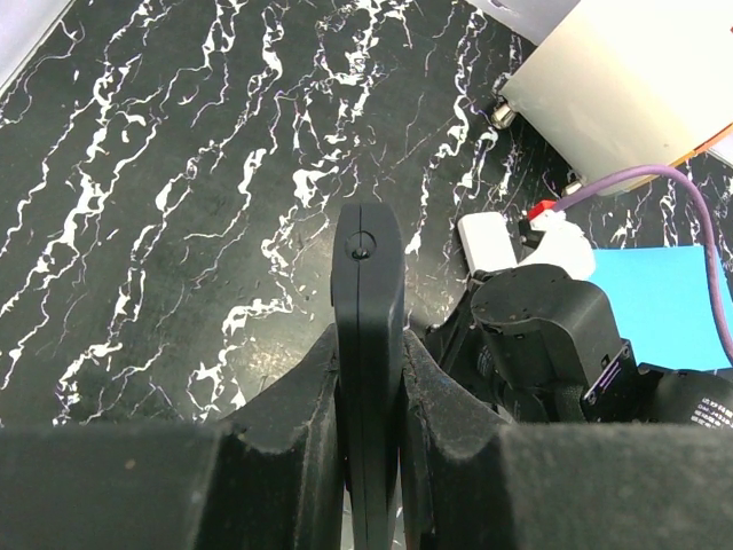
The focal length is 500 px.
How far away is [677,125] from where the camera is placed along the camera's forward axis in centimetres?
42.7

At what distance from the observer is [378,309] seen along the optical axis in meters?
0.086

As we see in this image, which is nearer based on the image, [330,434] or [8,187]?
[330,434]

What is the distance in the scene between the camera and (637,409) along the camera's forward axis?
275 mm

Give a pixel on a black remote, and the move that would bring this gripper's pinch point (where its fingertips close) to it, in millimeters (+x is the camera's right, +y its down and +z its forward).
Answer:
[368, 288], offset (-2, -17, -61)

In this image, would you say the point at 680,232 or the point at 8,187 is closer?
the point at 8,187

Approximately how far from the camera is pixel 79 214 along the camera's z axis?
41.4cm

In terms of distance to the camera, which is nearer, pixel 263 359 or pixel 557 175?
pixel 263 359

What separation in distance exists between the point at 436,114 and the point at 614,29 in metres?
0.204

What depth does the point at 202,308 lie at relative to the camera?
0.426m

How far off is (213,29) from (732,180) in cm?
75.5

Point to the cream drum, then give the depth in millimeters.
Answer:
(637, 80), 426 millimeters

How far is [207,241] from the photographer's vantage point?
0.443 metres

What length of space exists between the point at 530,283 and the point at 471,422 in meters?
0.206

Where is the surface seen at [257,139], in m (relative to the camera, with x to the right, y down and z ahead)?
(-0.106, -0.132, 0.485)

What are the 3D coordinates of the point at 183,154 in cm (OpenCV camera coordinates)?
(-16.7, -11.0, 45.7)

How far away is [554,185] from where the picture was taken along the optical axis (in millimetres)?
603

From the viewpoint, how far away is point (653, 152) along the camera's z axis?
0.453 meters

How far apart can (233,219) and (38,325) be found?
0.571 ft
